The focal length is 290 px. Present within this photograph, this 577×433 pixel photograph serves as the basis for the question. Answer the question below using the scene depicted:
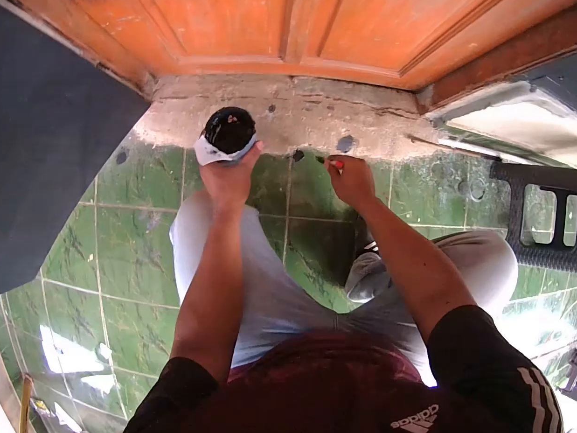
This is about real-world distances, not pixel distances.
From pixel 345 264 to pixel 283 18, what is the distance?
65.7cm

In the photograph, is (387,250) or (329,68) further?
(329,68)

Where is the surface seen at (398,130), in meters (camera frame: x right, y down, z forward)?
(0.328, -0.251, 0.782)

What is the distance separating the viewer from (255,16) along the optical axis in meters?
0.447

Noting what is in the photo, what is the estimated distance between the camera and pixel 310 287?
837mm

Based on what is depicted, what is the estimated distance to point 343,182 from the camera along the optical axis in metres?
0.567

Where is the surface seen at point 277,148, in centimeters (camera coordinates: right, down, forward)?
(-3.0, -18.7, 78.2)

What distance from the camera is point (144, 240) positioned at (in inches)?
31.14

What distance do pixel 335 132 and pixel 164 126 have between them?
482 millimetres

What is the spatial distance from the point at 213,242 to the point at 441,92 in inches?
26.53

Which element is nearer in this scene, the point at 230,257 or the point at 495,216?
the point at 230,257

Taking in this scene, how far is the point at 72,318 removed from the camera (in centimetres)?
80.4

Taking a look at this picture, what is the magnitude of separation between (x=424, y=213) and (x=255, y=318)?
2.101 ft

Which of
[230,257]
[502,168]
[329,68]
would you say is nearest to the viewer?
[230,257]

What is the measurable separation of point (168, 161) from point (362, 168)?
53.8 cm

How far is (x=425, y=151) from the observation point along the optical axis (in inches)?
32.20

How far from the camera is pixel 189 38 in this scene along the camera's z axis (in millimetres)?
520

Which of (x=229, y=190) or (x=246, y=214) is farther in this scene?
(x=246, y=214)

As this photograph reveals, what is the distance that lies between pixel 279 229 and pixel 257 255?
29.6 cm

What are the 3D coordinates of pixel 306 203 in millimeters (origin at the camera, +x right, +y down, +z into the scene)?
(51, -36, 807)

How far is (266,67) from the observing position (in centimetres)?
71.0

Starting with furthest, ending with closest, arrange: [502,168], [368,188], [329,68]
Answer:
[502,168] > [329,68] > [368,188]

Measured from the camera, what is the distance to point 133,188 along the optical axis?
77.0cm
